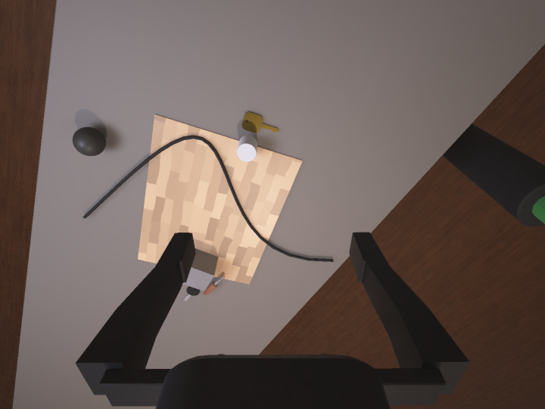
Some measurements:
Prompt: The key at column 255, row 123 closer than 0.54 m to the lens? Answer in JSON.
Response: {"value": true}

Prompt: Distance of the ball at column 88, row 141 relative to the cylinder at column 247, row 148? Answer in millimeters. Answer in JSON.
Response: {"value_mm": 210}

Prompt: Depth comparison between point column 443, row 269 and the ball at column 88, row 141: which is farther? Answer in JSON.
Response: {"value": "point column 443, row 269"}

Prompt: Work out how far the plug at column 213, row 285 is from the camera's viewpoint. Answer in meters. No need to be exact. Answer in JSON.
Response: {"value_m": 0.58}

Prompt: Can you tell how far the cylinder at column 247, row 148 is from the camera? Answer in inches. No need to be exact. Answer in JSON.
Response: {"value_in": 16}

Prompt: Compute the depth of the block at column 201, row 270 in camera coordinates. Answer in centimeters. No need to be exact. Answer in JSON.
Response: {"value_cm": 51}

